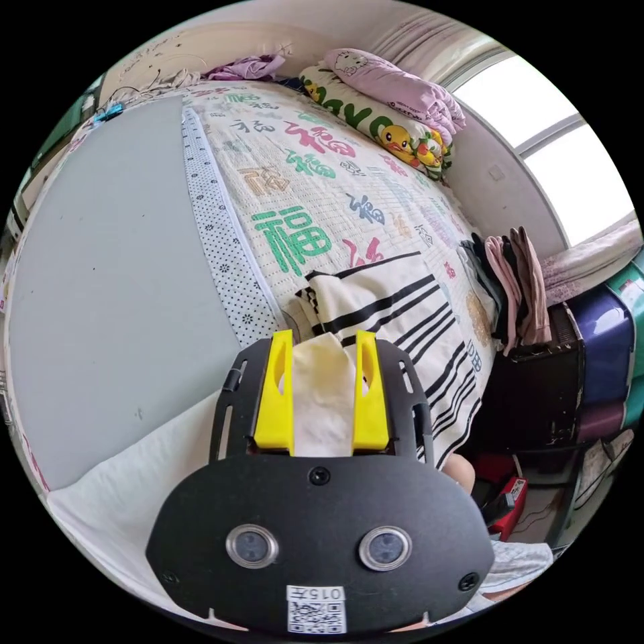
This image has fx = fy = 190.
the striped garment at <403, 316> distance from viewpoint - 26.3 cm.
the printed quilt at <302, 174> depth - 29.1 cm.
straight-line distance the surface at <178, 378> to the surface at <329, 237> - 26.5 cm.
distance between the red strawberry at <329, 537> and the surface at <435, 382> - Not in the image.
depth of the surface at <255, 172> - 24.6 cm.
